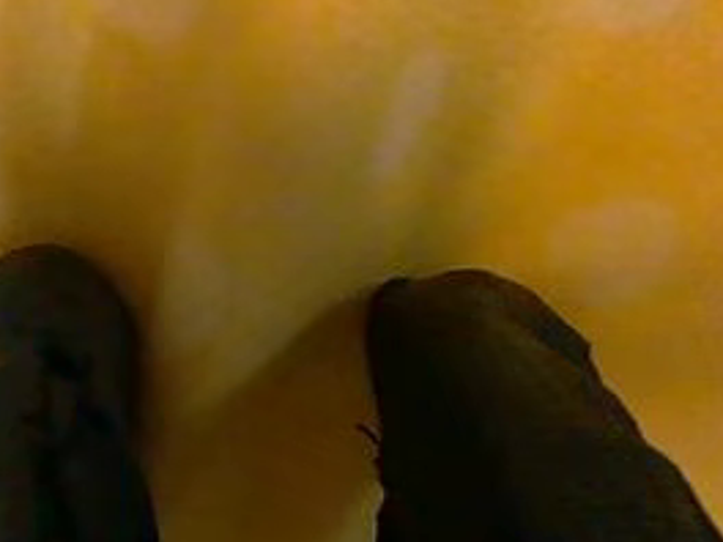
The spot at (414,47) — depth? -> 0.078 m or so.
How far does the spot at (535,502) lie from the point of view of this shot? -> Roughly 0.070 m.
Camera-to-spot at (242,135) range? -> Somewhere near 0.081 m.
